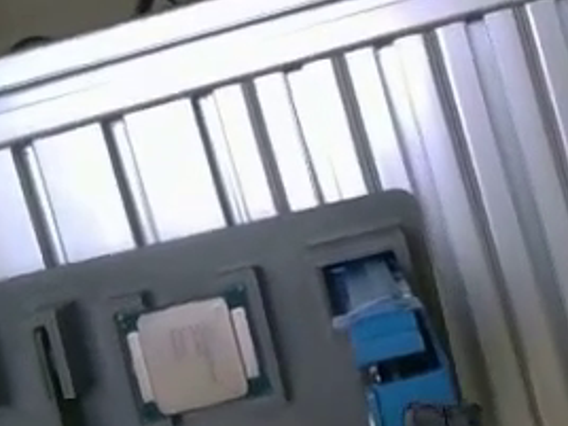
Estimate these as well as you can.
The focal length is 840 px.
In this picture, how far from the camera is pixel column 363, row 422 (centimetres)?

35.1cm or so.

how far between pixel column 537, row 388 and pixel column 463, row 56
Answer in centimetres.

That's roughly 14.6cm.

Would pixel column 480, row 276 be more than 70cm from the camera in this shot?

Nope.

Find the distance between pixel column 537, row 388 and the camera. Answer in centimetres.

Estimated at 35.1cm.

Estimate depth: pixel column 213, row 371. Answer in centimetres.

34.0cm.

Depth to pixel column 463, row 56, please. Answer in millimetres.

That's 344mm.

